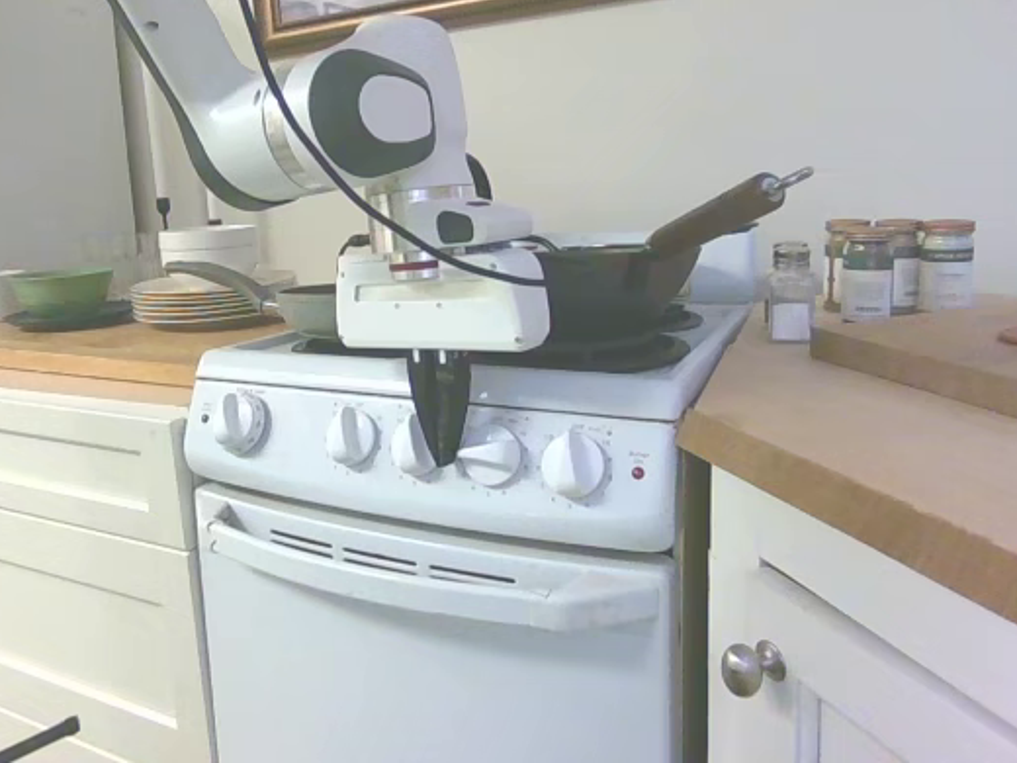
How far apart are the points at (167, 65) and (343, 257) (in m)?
0.22
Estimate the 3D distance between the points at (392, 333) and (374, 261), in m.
0.06
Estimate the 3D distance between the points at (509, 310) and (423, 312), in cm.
8.5
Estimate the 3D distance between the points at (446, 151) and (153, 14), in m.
0.22
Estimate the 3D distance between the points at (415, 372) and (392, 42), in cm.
25.6
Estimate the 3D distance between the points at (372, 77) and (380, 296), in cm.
19.8
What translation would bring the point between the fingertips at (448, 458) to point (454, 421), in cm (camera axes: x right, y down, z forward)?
0.5, -3.3, -1.5
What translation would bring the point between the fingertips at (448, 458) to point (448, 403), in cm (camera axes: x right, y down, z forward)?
0.0, -4.8, -2.3
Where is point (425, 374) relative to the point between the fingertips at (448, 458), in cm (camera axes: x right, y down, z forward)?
-1.9, -7.0, -1.1
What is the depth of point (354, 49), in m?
0.51
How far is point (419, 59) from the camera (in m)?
0.56
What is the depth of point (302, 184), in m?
0.54
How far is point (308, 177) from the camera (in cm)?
52.5
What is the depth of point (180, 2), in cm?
52.9
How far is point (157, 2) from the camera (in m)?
0.52
